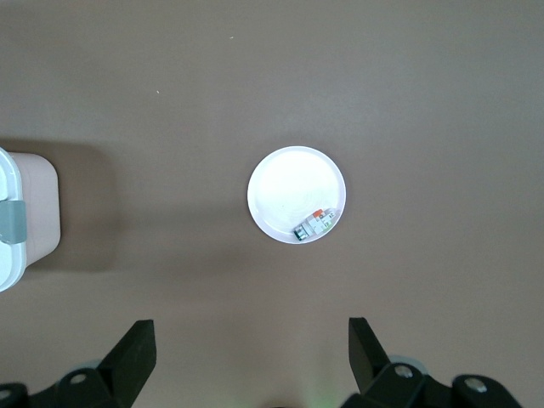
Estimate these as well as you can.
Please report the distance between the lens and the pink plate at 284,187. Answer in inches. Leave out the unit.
24.8
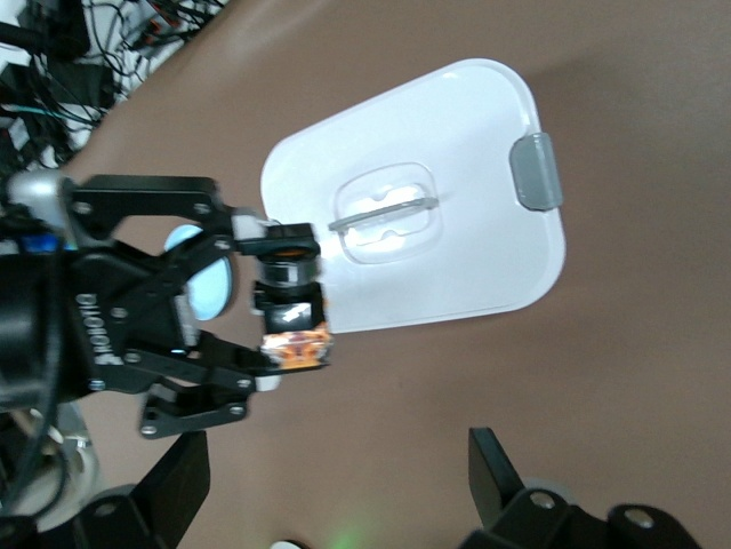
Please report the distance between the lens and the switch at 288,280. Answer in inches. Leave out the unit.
10.1
